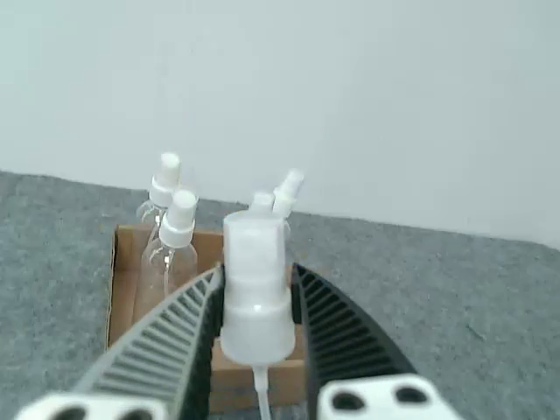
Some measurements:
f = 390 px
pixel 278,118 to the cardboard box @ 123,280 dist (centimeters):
27
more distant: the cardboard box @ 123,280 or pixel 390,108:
pixel 390,108
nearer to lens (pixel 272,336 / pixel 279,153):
pixel 272,336
